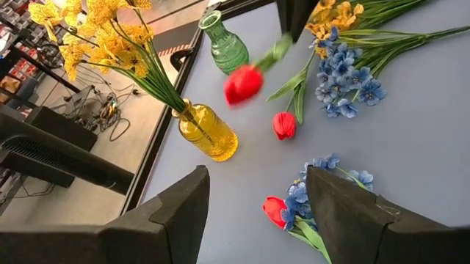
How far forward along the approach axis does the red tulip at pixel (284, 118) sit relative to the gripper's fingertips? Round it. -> 26 centimetres ahead.
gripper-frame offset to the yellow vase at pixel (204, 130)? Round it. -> Using the gripper's own axes, the move from the fingertips to the yellow vase at pixel (204, 130) is 6 centimetres to the left, 6 centimetres down and 25 centimetres forward.
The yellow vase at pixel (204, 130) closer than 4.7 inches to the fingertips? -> No
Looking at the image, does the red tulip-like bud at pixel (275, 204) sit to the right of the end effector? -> Yes
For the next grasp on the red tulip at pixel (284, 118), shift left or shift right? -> Right, judging by the image.
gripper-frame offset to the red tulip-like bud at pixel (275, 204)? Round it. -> Shift 4 centimetres to the right, 14 centimetres down and 16 centimetres forward.
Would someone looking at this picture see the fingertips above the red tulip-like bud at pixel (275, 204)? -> Yes.
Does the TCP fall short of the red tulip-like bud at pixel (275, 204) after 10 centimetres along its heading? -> Yes
